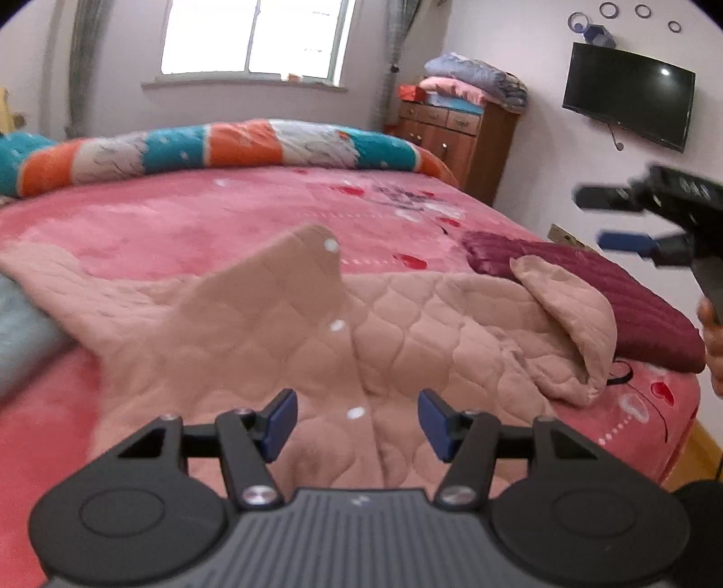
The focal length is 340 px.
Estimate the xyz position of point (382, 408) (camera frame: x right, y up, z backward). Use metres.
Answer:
(0.018, -0.070, -0.256)

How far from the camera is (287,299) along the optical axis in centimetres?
29.3

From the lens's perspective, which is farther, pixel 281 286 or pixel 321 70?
pixel 321 70

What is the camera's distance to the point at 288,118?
6.563ft

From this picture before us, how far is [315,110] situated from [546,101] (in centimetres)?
153.3

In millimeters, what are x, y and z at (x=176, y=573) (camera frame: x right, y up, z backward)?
(-30, -42, -37)

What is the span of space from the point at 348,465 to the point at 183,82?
2367mm

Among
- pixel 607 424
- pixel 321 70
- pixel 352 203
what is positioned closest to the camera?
pixel 607 424

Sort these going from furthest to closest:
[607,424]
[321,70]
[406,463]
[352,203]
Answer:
1. [321,70]
2. [352,203]
3. [607,424]
4. [406,463]

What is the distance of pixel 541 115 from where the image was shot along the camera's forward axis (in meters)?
1.386

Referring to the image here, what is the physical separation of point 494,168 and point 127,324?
1.973 m

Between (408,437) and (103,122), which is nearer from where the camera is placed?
(408,437)

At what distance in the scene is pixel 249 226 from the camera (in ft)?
1.754

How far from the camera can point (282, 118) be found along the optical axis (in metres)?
1.985

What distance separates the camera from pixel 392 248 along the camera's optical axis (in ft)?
1.807

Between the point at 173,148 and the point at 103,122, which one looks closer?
the point at 173,148

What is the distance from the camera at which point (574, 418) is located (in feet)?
0.937

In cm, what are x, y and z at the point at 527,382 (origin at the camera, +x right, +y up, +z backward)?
(13.9, -5.3, -25.1)

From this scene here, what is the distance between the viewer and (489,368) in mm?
262

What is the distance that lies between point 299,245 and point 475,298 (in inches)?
8.30

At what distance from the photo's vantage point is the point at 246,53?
5.522 ft

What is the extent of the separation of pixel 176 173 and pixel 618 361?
1.098 metres

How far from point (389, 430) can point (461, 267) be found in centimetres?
37.3
